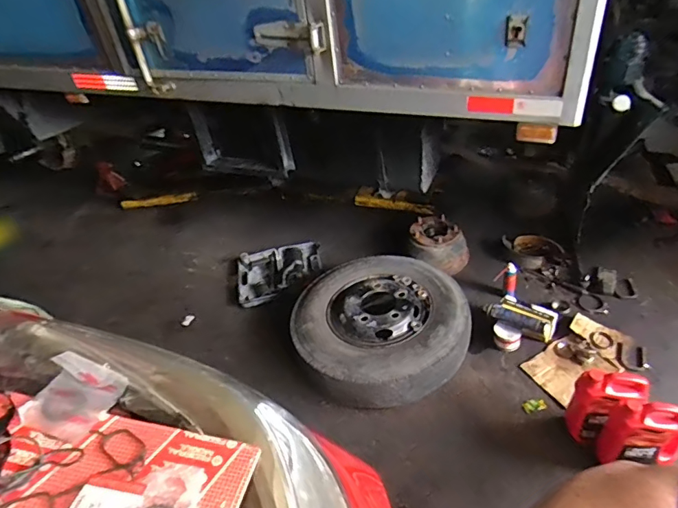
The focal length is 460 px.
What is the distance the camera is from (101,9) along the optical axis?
1909mm

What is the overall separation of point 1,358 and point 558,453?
1.578m

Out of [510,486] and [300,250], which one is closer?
[510,486]

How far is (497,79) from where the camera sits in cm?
152.2

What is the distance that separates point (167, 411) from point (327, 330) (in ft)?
4.065

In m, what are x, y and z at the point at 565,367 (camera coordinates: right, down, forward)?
(0.922, 0.463, 1.734)

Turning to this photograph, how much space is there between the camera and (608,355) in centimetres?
165.9

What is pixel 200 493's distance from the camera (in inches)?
21.82

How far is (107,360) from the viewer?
703 mm

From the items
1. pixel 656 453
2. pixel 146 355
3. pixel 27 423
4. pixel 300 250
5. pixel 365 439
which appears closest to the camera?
pixel 27 423

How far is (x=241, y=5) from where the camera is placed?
1.696m

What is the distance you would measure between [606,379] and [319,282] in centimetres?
123.7

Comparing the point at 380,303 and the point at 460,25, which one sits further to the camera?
the point at 380,303

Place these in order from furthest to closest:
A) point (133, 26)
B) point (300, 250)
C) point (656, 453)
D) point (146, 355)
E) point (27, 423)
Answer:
point (300, 250) > point (133, 26) > point (656, 453) > point (146, 355) > point (27, 423)

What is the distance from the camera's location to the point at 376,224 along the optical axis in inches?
105.70

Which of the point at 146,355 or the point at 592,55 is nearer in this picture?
the point at 146,355

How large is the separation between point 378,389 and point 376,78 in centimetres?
115.1

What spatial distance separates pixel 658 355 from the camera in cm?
159.1

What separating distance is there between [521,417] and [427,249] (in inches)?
38.10

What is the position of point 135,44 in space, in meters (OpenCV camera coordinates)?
(-0.774, -0.811, 1.935)

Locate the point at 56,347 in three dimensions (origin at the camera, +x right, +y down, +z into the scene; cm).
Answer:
(-40.0, 13.6, 71.8)

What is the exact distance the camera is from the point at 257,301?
2.347m

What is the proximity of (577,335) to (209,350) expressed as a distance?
1636mm
